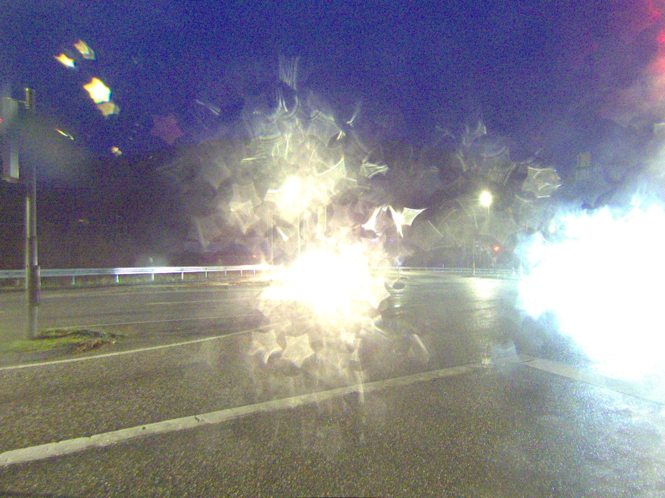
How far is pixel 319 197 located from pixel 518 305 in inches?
417

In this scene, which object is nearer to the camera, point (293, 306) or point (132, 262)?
point (293, 306)

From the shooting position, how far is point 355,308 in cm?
996

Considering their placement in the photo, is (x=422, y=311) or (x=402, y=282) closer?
(x=422, y=311)

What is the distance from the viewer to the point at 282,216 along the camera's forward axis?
64.8ft

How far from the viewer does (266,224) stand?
19593 mm

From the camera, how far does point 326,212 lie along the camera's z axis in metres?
19.2

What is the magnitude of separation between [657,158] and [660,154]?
19 cm

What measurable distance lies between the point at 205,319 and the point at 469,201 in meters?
30.2

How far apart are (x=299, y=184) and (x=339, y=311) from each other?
11.2 m

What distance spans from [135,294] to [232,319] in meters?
5.37

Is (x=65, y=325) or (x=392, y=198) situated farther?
(x=392, y=198)

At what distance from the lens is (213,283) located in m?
15.7

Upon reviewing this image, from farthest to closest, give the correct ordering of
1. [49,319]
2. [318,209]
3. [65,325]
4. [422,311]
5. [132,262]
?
[132,262] → [318,209] → [422,311] → [49,319] → [65,325]

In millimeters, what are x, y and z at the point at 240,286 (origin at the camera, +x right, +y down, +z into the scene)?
(-3566, 1389, 15943)

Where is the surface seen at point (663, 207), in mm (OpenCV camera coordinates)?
(13760, -1666, 16724)

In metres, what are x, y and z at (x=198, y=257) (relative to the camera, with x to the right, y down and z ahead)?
(-9.58, 0.58, 29.39)

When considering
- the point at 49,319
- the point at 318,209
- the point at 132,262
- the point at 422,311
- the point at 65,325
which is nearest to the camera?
the point at 65,325

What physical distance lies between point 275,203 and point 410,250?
972cm

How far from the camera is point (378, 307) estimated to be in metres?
10.2

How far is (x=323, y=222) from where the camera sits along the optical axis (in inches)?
750

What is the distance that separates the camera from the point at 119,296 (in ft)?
39.5

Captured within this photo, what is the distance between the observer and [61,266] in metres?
21.2
